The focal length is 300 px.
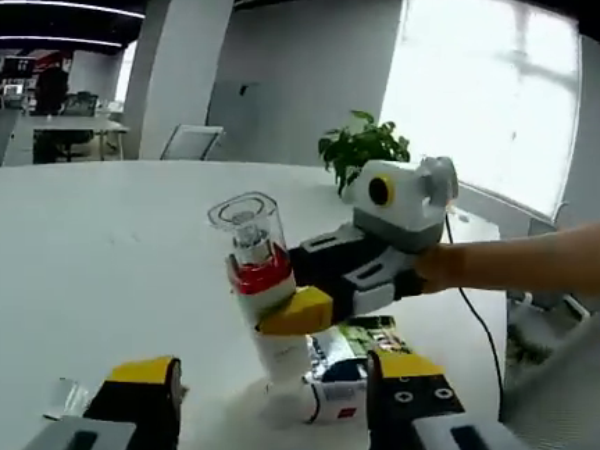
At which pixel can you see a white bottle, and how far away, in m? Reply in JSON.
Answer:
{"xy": [257, 274], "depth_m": 0.172}

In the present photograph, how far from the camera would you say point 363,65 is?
2425 millimetres

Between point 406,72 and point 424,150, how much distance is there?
732 mm

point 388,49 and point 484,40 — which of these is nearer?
point 484,40

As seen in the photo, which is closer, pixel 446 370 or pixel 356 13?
pixel 446 370

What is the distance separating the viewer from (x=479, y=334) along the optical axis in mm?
394

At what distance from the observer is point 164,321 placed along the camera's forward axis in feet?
0.927

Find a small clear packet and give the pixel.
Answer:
[67, 396]

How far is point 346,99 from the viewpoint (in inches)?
101.07

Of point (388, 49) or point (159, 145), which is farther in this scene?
point (159, 145)

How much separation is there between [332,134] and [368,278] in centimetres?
99.3

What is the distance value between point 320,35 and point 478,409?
3.229 meters

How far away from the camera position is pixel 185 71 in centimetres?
239.9

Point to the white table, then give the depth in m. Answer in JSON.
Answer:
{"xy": [46, 290], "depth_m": 0.244}

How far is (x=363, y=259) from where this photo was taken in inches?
10.15

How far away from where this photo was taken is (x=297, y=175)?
1.348 metres

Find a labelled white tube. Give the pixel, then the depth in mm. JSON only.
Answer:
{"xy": [340, 370], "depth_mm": 275}

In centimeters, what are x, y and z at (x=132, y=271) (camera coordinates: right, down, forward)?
(-22.4, 6.4, 34.6)

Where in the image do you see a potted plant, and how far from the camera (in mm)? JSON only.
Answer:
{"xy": [363, 147], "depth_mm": 975}

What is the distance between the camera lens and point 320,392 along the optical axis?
0.216 meters

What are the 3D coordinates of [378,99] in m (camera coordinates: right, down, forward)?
(0.723, -1.119, 2.403)

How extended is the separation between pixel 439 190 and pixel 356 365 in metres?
0.196
